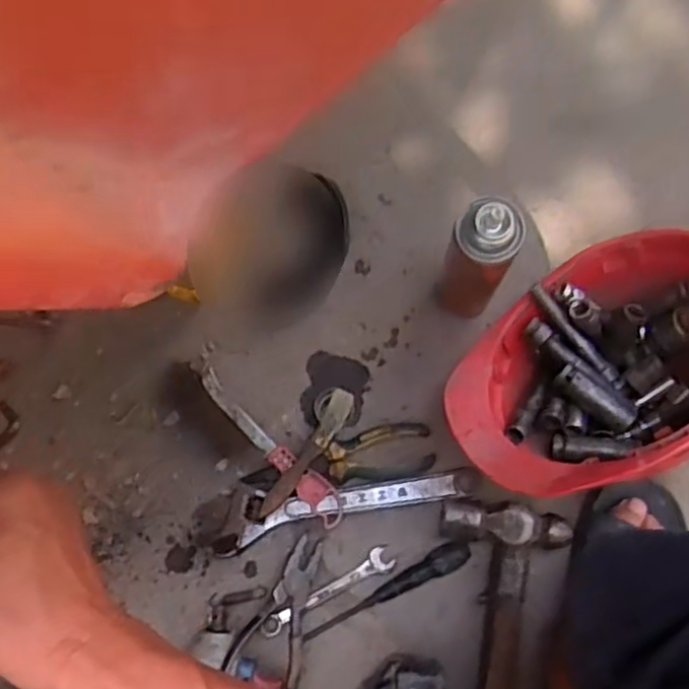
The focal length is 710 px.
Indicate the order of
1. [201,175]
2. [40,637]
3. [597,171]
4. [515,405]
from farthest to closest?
[597,171], [515,405], [40,637], [201,175]

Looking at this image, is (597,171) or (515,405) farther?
(597,171)

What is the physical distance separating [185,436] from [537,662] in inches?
16.31

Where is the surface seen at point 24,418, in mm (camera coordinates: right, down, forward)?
(-336, 78, 745)

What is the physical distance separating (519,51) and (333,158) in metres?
0.256

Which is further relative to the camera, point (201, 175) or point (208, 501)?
point (208, 501)

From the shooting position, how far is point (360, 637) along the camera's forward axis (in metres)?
0.692

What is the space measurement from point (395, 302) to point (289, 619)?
0.340 meters

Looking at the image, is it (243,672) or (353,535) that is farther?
(353,535)

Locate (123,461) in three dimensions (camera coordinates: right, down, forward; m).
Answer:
(-0.226, 0.120, 0.722)

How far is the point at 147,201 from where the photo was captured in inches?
6.64

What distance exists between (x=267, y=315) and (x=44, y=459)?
27.5 cm

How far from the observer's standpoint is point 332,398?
71.6cm

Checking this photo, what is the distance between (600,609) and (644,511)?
245mm

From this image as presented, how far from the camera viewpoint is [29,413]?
74.1 cm

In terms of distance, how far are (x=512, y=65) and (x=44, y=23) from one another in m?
0.786

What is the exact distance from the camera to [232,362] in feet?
2.473

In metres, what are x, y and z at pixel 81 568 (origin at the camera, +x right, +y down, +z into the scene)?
(-0.130, 0.111, 0.348)

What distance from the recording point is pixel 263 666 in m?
0.650

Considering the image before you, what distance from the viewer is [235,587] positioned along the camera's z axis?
0.691 metres

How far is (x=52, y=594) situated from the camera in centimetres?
32.2

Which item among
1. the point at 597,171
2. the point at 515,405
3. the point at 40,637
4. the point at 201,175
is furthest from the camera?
the point at 597,171

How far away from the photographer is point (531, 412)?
0.645 metres
